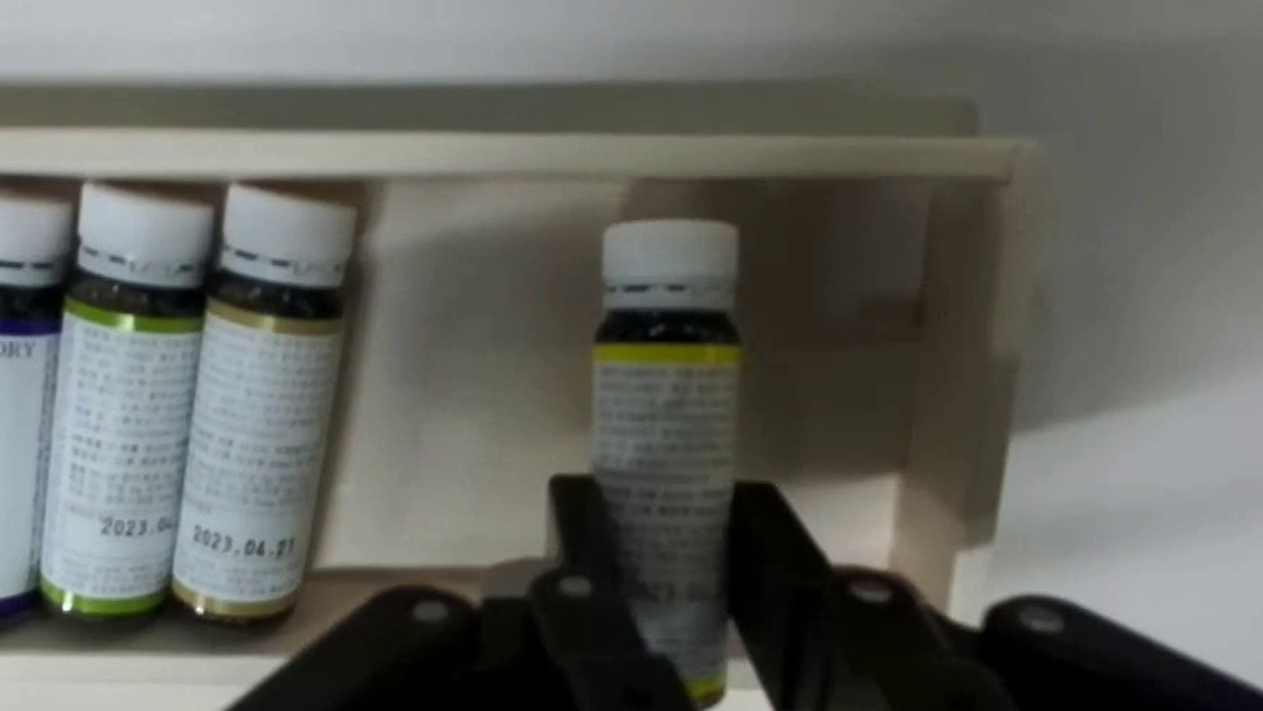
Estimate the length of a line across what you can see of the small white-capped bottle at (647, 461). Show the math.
Physical size ≈ 2.3 cm
Edges: (590, 459), (735, 466)
Size in pixels = √((735 - 590)² + (466 - 459)²) = 145 px
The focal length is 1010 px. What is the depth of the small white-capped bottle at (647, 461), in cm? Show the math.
Depth = focal length · physical size / size in pixels = 1010 · 2.3 / 145 = 16.0 cm
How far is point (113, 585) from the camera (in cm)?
18.2
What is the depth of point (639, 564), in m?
0.156
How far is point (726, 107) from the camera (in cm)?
17.8
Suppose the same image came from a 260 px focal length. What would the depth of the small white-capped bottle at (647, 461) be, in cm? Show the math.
Depth = focal length · physical size / size in pixels = 260 · 2.3 / 145 = 4.1 cm
